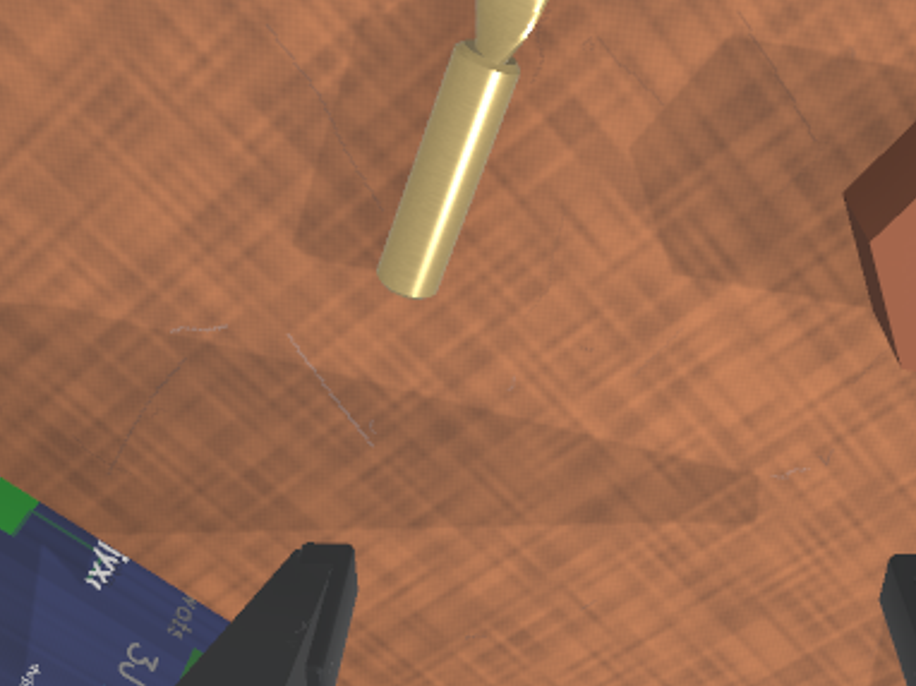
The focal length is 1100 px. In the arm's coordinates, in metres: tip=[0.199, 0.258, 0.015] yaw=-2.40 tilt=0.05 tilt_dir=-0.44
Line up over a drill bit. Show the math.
Drill bit: pixel (468, 109)
Where the gripper would land: (619, 508)
Error right in the picture ~ -0.021 m
Error up in the picture ~ 0.066 m
Picture right, in the arm's axes = (cos(yaw), sin(yaw)) = (cos(-2.40), sin(-2.40)) = (-0.737, -0.675)
Picture up, in the arm's axes = (-sin(yaw), cos(yaw)) = (0.675, -0.737)
Move = error right * picture right + error up * picture up = -0.021 * (-0.737, -0.675) + 0.066 * (0.675, -0.737) = (0.060, -0.034) m
Target = tip + move = (0.199, 0.258) + (0.060, -0.034) = (0.259, 0.224) m
Length of the move = sqrt(0.060**2 + (-0.034)**2) = 0.069 m
Lined up before moving (within 0.02 m)? 0.069 >= 0.02, so no
